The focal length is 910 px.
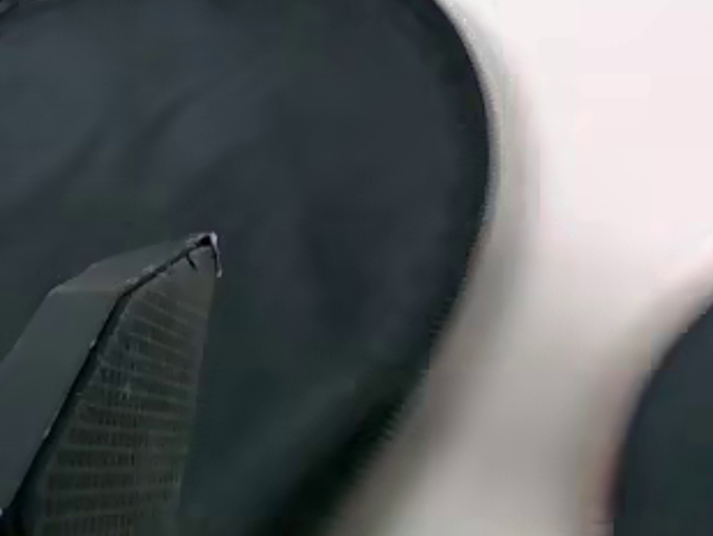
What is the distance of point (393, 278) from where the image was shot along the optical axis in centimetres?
19.7

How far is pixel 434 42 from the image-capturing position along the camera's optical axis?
24.3 centimetres

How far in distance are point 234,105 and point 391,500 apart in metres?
0.11

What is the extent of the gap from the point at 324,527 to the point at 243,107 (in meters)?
0.11

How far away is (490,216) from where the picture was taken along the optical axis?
21.7 centimetres

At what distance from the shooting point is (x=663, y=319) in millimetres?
195

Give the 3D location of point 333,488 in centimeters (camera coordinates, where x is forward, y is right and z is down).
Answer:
(17.8, -0.4, 4.2)

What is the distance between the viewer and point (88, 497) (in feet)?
0.23

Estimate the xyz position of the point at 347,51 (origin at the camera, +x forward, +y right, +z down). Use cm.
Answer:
(24.7, -0.2, -5.9)

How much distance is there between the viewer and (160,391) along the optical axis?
8.9cm

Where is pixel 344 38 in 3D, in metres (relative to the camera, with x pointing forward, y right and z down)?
(0.250, -0.003, -0.064)

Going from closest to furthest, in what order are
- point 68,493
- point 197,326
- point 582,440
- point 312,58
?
point 68,493 < point 197,326 < point 582,440 < point 312,58

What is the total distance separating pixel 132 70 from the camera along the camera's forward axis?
0.25m

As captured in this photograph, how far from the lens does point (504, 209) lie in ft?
0.71

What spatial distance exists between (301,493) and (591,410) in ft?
0.20

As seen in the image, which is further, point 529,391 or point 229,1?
point 229,1

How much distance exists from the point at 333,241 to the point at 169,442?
11.7 centimetres

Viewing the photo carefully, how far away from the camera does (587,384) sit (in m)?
0.19

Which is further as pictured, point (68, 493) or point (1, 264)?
point (1, 264)

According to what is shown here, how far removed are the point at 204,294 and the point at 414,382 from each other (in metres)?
0.09

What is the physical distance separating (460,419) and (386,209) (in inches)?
2.05

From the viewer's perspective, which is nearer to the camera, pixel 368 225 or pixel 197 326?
pixel 197 326

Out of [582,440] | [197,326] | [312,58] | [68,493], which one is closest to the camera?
[68,493]
